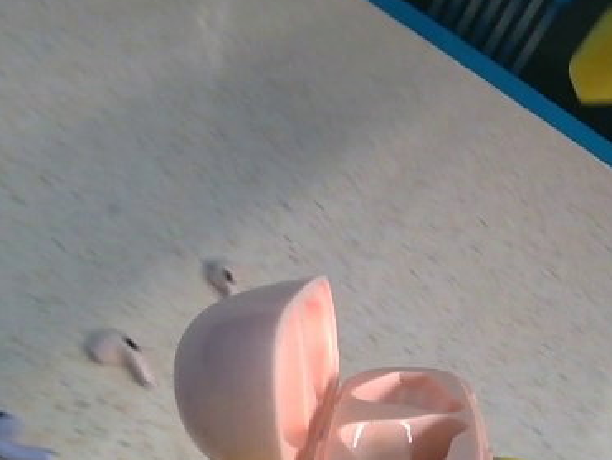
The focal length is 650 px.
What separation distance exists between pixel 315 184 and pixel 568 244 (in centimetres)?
20.8

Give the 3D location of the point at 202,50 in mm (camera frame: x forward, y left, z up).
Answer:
(505, 76, 134)

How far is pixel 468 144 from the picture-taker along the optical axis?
0.54 meters

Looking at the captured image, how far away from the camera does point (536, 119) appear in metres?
0.61

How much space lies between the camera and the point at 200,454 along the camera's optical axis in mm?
289

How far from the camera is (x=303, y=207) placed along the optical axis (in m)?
0.42

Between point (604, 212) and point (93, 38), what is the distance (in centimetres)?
42.4

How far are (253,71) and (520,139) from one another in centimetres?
24.4

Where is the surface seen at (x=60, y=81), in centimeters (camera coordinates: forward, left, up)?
(43.2, 15.2, 9.2)

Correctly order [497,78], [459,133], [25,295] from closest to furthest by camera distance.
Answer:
[25,295]
[459,133]
[497,78]

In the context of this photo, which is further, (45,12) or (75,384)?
(45,12)

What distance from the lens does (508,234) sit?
46.9cm

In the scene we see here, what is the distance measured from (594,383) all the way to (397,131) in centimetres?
24.4

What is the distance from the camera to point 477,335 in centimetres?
38.8

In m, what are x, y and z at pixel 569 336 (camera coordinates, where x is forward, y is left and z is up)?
(0.412, -0.177, -0.072)

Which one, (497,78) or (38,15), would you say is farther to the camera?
(497,78)

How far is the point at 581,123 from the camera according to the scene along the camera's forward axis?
0.65 m

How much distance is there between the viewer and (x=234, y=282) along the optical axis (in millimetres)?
360

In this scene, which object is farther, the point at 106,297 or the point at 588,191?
the point at 588,191

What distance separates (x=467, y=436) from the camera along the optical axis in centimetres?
7.7

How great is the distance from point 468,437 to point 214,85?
1.418ft

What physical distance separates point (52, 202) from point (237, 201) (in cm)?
10.2

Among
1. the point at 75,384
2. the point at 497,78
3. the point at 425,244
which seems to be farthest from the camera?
the point at 497,78
